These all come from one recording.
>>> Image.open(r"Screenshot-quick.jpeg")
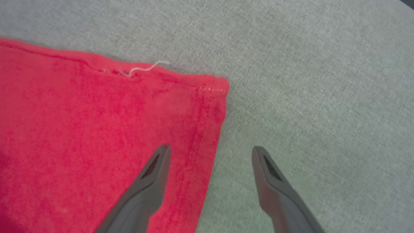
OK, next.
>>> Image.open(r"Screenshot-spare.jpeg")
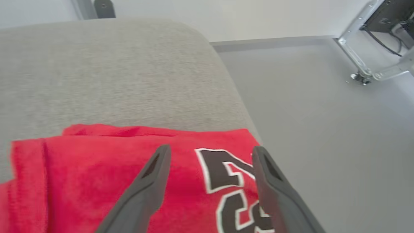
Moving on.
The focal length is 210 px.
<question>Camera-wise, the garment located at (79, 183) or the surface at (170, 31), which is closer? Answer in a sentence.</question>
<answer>Weighing the garment located at (79, 183) against the surface at (170, 31) for camera distance, the nearer is the garment located at (79, 183).</answer>
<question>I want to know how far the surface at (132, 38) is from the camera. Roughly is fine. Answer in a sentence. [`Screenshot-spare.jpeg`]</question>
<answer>The distance from the camera to the surface at (132, 38) is 307 mm.</answer>
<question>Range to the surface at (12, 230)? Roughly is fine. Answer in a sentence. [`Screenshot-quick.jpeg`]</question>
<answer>The distance between the lens and the surface at (12, 230) is 122 mm.</answer>
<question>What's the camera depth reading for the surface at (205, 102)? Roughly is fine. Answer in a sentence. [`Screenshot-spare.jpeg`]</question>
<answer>The distance from the camera to the surface at (205, 102) comes out to 267 mm.</answer>
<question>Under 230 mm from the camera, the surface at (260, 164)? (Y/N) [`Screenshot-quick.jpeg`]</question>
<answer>Y.</answer>
